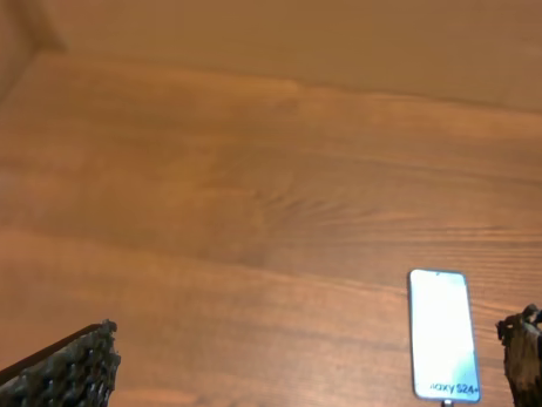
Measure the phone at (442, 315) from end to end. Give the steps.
Physical size ≈ 15.7 cm
Edges: (440, 271), (447, 399)
Size in pixels = √((447 − 440)² + (399 − 271)²) = 128 px
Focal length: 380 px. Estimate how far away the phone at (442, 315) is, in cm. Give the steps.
Distance = focal length × physical size ÷ size in pixels = 380 × 15.7 ÷ 128 = 46.6 cm
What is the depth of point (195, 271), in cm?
50.6
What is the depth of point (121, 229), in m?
0.533
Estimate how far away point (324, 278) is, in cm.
50.7
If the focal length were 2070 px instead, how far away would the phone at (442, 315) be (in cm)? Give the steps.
Distance = focal length × physical size ÷ size in pixels = 2070 × 15.7 ÷ 128 = 253.9 cm
